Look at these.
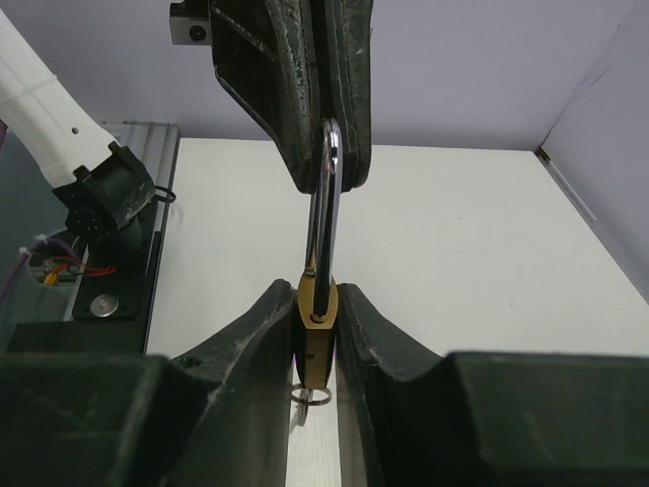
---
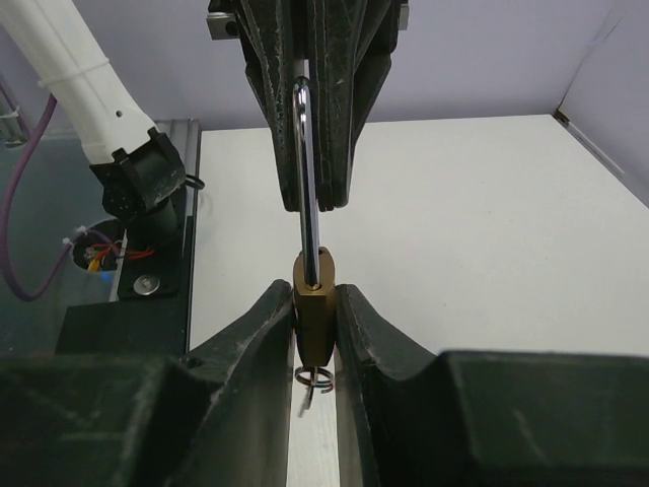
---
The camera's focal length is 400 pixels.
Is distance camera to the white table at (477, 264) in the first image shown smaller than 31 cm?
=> no
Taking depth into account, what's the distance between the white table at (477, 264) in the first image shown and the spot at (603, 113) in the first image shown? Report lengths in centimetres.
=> approx. 39.6 cm
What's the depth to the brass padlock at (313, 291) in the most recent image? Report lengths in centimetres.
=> approx. 11.5 cm
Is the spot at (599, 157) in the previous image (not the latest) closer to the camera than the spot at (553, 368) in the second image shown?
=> no
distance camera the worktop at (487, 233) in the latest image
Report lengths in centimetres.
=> approx. 56.7 cm
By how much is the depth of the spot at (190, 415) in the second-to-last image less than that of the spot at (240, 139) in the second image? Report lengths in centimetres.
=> 66.8 cm
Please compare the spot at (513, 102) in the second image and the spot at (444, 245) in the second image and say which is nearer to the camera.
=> the spot at (444, 245) in the second image
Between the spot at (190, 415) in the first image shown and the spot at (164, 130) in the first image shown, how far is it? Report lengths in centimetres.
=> approx. 74.0 cm
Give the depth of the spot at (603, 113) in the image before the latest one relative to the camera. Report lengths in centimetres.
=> approx. 70.4 cm
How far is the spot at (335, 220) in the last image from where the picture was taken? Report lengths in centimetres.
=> approx. 57.1 cm
